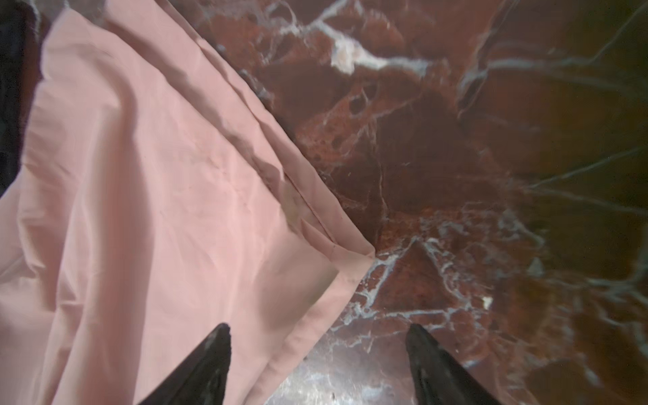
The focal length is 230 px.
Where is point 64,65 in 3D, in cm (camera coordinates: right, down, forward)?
(-22.2, -11.4, 20.0)

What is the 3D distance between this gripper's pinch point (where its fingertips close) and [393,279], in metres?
0.07

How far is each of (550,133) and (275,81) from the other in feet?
0.56

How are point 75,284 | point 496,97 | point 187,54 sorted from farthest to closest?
1. point 187,54
2. point 75,284
3. point 496,97

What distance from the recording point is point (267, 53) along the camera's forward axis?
0.570 feet

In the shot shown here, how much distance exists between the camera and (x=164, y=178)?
0.546ft

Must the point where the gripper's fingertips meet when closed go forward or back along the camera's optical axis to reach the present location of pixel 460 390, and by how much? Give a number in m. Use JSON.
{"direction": "back", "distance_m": 0.033}

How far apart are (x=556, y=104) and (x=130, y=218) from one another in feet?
0.90

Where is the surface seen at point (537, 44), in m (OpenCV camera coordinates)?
(0.122, -0.082, 0.126)

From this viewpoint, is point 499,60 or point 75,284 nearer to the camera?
point 499,60

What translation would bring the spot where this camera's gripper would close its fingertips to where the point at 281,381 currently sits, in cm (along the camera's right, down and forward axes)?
(-2.2, 6.2, 5.8)

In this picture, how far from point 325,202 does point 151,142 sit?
14.0 cm

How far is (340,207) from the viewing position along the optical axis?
0.15 metres

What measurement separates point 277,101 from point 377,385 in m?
0.19

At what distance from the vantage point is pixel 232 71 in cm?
18.0

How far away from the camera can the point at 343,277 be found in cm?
14.4

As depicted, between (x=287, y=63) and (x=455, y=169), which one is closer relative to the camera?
(x=455, y=169)

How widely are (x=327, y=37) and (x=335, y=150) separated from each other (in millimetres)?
77

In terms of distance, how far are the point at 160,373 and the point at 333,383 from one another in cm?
11.9

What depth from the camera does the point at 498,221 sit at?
126mm

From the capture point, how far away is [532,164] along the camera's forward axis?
0.405ft

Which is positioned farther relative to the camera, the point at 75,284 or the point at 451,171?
the point at 75,284

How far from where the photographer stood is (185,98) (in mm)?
184

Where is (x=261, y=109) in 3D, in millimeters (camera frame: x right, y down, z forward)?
(-42, -66, 171)

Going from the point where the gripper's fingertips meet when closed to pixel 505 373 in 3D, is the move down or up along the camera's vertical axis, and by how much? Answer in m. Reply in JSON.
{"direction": "down", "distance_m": 0.034}

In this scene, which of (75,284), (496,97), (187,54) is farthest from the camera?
(187,54)

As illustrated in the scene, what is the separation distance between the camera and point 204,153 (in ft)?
0.55
